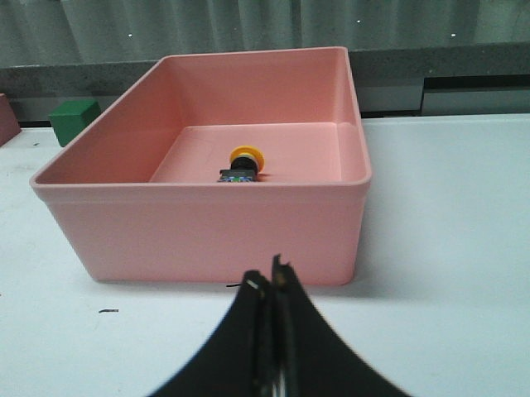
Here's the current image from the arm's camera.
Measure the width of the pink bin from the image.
~23.7 centimeters.
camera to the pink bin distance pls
~29.1 centimeters.
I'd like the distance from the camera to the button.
~42.5 centimeters.
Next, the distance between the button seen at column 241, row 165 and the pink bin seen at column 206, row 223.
~14.4 centimeters.
